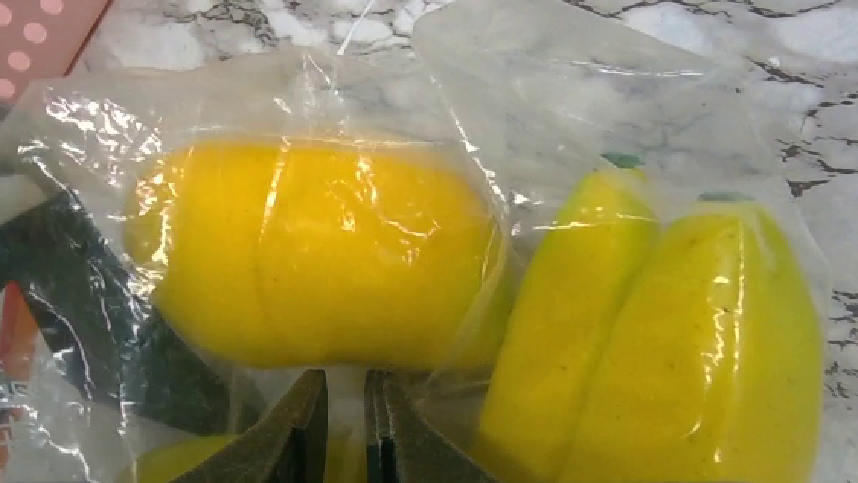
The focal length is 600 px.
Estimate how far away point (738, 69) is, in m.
0.146
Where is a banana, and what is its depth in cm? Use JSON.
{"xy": [589, 258], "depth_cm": 11.0}
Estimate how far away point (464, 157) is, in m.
0.172
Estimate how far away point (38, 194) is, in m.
0.159
